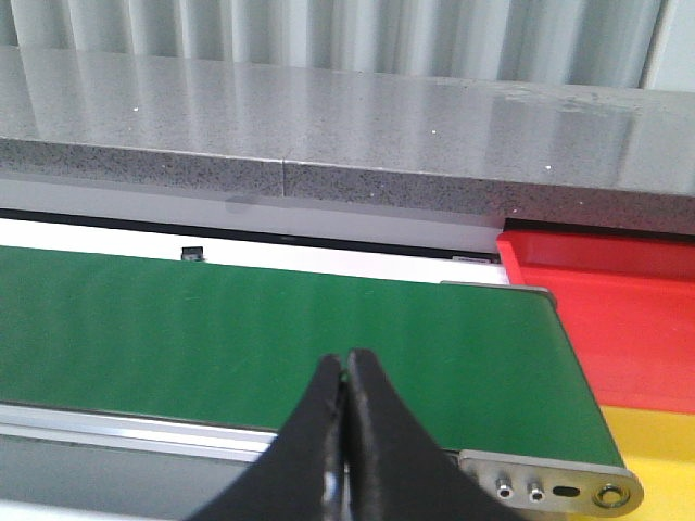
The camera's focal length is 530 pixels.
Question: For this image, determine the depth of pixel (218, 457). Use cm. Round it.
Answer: About 26 cm.

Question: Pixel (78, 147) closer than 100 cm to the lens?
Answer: Yes.

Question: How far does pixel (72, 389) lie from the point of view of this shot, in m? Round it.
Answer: About 0.27 m.

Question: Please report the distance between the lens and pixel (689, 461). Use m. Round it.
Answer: About 0.32 m.

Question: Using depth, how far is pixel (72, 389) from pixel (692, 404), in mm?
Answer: About 355 mm.

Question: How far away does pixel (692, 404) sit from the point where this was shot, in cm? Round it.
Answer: About 33 cm.

